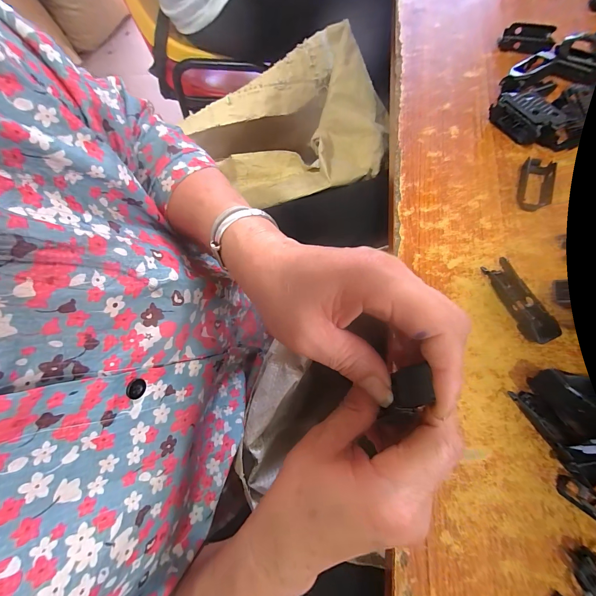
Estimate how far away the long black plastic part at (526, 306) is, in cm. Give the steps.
Endpoints: (482, 266), (545, 343)
True size ≈ 7.7 cm
Apparent size = sqrt((545 - 482)^2 + (343 - 266)^2) = 99 px
Focal length ≈ 290 px
Distance = focal length * true size / apparent size = 290 * 7.7 / 99 = 22.6 cm
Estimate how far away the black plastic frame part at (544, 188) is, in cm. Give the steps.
Endpoints: (539, 158), (530, 212)
True size ≈ 4.7 cm
Apparent size = sqrt((539 - 530)^2 + (212 - 158)^2) = 55 px
Distance = focal length * true size / apparent size = 290 * 4.7 / 55 = 24.8 cm
